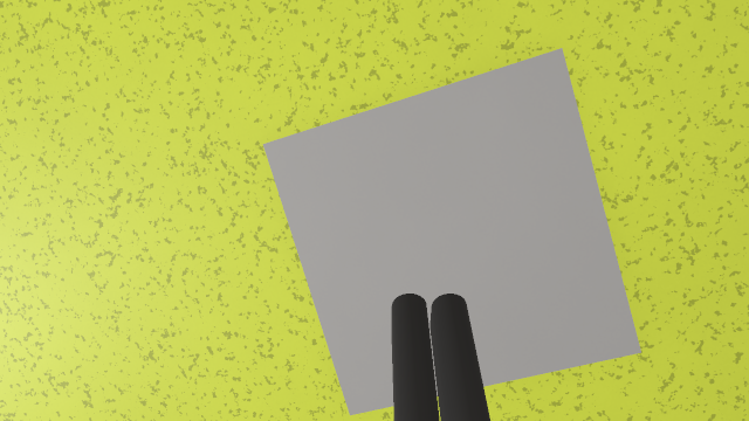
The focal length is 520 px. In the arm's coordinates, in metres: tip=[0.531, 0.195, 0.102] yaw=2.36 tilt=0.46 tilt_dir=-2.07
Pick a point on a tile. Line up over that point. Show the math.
Tile: at (460, 225)
Where the gripper would land: (435, 253)
Error right in the picture: about 0.007 m
Error up in the picture: about 0.008 m
Picture right, in the arm's axes = (cos(yaw), sin(yaw)) = (cos(2.36), sin(2.36)) = (-0.710, 0.704)
Picture up, in the arm's axes = (-sin(yaw), cos(yaw)) = (-0.704, -0.710)
Move = error right * picture right + error up * picture up = 0.007 * (-0.710, 0.704) + 0.008 * (-0.704, -0.710) = (-0.011, -0.001) m
Target = tip + move = (0.531, 0.195) + (-0.011, -0.001) = (0.520, 0.194) m
Length of the move = sqrt((-0.011)^2 + (-0.001)^2) = 0.011 m
Lined up before the move (within 0.02 m)? 0.011 < 0.02, so yes
